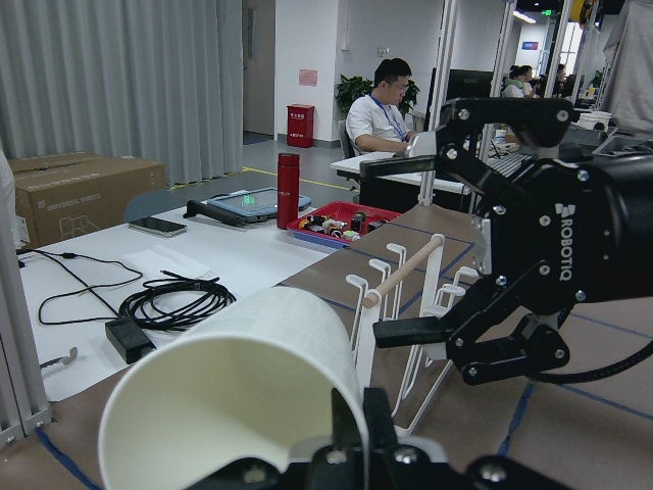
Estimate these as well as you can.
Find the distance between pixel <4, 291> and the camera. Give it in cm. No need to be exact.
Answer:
47
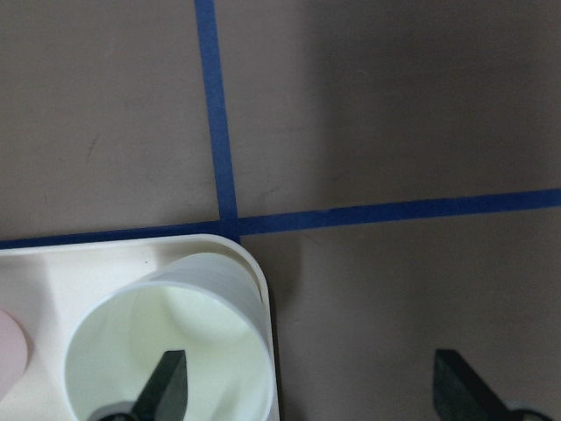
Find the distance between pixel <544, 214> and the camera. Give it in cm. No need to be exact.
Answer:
22
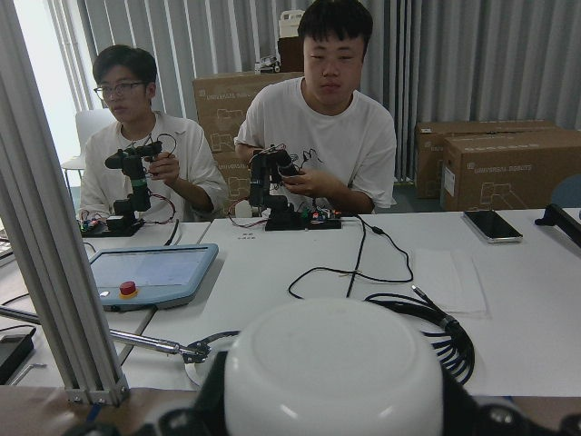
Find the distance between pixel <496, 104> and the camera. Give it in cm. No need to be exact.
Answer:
317
